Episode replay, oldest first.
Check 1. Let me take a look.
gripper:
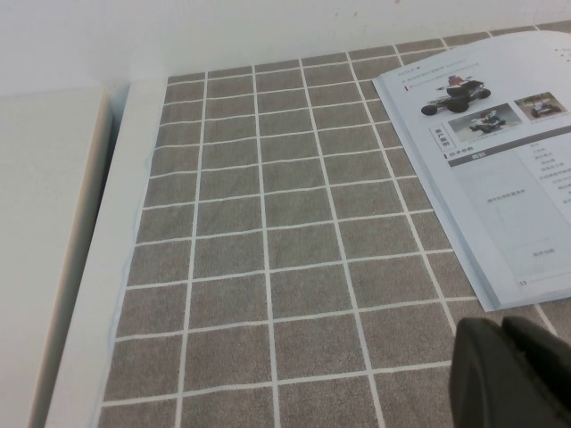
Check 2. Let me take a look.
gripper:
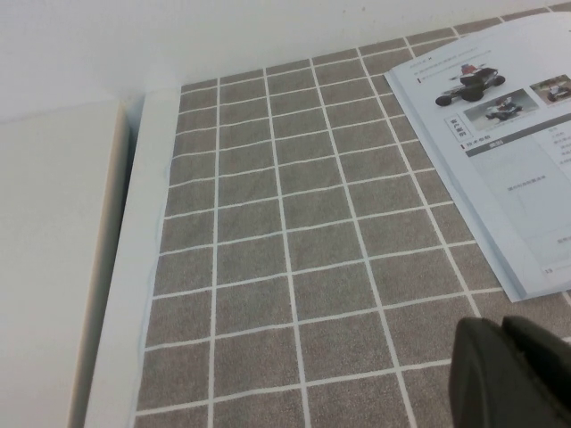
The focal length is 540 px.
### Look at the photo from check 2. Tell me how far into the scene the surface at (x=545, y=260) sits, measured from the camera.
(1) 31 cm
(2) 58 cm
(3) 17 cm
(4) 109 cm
1

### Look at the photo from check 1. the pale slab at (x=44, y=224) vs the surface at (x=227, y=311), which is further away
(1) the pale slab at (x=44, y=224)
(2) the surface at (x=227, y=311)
1

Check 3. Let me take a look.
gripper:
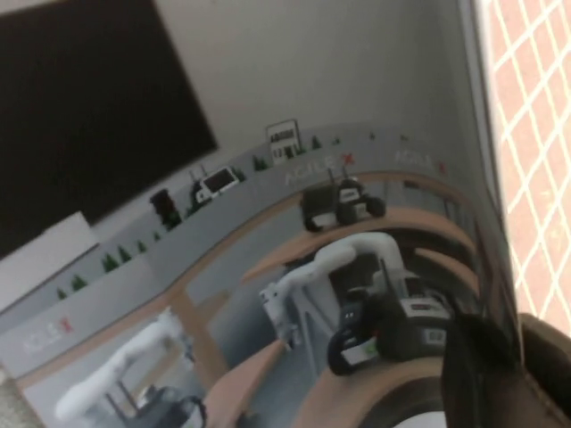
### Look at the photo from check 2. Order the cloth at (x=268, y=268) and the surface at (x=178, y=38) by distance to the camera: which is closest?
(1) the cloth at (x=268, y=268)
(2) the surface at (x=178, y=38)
1

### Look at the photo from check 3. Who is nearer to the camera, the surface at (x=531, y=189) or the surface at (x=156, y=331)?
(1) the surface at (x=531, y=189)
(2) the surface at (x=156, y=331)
2

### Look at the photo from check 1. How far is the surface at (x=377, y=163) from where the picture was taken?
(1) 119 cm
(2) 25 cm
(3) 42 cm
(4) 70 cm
3

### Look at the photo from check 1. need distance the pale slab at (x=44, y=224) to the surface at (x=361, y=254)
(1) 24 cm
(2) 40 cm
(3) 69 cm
1

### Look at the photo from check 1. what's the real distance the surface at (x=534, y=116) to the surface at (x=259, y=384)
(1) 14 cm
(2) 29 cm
2

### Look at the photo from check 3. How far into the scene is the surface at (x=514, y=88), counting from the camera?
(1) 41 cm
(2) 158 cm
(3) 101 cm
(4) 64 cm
1

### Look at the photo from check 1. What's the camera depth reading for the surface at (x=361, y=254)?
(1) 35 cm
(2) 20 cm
1

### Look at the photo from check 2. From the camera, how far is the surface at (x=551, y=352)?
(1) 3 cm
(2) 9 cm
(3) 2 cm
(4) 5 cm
2

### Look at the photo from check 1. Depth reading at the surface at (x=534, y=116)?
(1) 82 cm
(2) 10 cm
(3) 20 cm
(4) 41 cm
4

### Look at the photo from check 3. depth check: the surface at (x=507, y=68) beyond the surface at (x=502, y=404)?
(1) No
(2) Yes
2

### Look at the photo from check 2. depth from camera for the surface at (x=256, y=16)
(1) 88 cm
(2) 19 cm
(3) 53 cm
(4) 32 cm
3

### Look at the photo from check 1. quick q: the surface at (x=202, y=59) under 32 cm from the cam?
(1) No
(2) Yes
1

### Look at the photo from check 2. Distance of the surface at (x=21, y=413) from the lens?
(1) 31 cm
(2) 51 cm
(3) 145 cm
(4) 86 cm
1

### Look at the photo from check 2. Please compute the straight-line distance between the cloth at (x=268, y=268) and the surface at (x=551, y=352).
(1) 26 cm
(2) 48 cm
1

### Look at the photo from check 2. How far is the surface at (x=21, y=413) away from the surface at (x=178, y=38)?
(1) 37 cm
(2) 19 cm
1

